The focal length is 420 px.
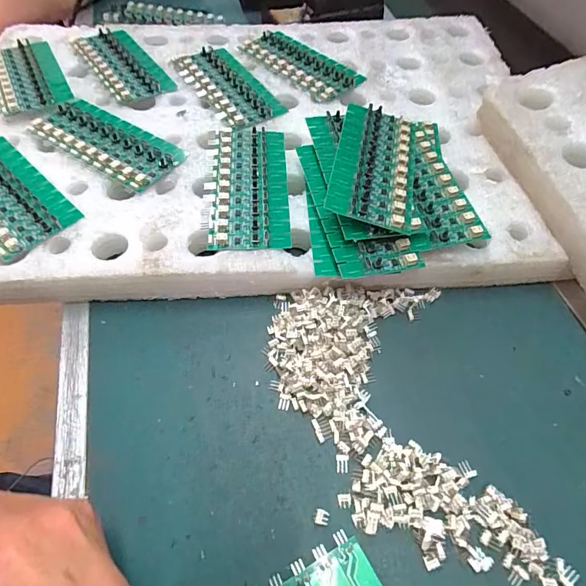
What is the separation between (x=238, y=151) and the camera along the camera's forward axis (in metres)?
0.366

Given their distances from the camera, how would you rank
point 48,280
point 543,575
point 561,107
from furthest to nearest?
point 561,107
point 48,280
point 543,575

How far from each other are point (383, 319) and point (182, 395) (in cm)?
15.6

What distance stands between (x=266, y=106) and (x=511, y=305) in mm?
284

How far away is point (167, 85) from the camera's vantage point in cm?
42.8

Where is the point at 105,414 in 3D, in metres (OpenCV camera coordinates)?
(-0.123, 0.080, 0.273)

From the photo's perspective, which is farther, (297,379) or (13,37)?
(13,37)

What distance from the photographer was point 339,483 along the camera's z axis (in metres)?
0.253

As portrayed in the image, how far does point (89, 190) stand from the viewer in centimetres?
34.1

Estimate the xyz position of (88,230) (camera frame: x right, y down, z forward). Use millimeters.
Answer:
(-155, -47, 316)

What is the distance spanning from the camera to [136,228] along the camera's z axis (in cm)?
32.0

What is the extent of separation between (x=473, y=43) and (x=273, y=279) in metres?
0.386

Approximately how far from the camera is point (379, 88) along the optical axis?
43.4cm

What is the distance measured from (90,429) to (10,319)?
109.5 cm

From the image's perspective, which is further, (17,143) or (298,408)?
(17,143)

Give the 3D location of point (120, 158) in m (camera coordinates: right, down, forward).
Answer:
(-0.149, -0.115, 0.357)

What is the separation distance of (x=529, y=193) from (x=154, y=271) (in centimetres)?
30.3

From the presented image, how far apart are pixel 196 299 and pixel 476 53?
1.358 ft

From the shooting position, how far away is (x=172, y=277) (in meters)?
0.299

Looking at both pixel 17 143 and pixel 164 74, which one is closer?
pixel 17 143

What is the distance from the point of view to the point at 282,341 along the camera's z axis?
30.0 cm

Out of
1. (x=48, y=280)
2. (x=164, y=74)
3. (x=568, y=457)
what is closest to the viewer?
(x=568, y=457)

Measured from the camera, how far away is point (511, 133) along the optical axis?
1.130 feet
